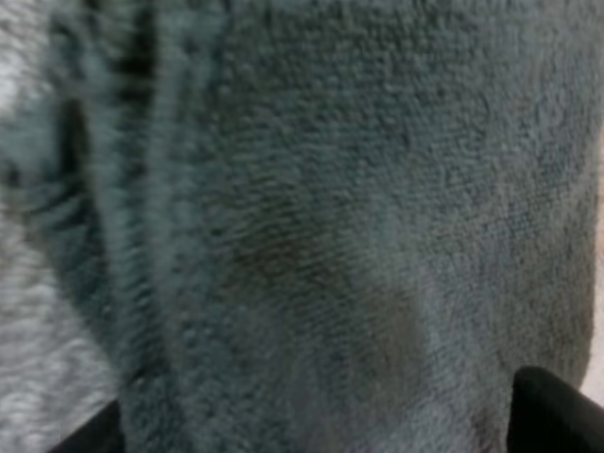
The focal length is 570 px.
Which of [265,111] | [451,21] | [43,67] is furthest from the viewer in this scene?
[451,21]

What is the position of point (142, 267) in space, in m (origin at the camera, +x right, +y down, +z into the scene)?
(-0.024, 0.004, 0.079)

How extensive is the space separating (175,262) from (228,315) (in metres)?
0.01

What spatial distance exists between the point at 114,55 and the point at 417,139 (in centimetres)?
6.3

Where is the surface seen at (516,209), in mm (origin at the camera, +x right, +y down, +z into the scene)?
(50, -7, 143)

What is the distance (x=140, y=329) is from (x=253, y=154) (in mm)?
31

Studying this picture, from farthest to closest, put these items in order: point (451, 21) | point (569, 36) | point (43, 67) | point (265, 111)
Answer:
point (569, 36) > point (451, 21) > point (265, 111) > point (43, 67)

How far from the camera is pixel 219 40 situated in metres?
0.08

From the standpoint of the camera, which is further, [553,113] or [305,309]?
[553,113]

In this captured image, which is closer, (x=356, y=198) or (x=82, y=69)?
(x=82, y=69)

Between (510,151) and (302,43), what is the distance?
6.5 cm

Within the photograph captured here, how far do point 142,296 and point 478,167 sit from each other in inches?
3.18

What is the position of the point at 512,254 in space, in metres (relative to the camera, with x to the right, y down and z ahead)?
(0.051, 0.004, 0.148)

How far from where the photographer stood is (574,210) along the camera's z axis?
0.16 meters

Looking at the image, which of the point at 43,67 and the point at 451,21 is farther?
the point at 451,21

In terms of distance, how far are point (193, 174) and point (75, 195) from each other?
0.02 metres

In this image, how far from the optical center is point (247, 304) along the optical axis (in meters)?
0.10

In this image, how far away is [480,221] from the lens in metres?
0.14

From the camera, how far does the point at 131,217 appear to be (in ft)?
0.25

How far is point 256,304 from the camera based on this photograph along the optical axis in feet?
0.32

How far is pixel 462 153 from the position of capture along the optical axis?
0.406 feet

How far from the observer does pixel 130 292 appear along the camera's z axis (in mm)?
79

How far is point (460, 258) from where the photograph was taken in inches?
5.36
